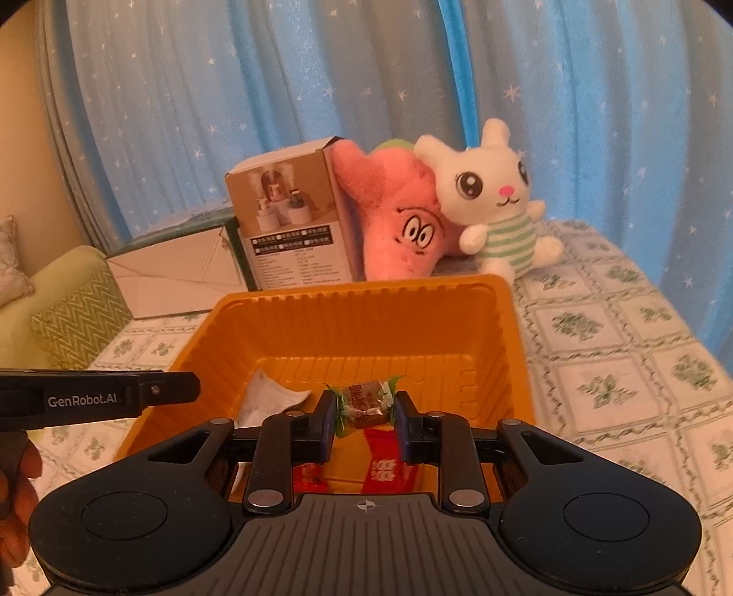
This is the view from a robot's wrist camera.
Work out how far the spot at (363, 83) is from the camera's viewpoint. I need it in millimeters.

around 524 millimeters

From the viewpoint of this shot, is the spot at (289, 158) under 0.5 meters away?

yes

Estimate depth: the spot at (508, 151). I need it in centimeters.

around 32.9 centimeters

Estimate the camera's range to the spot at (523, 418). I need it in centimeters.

around 16.1 centimeters

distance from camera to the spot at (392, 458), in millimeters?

around 197 millimeters

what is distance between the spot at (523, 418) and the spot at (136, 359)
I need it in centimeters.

around 47.3 centimeters

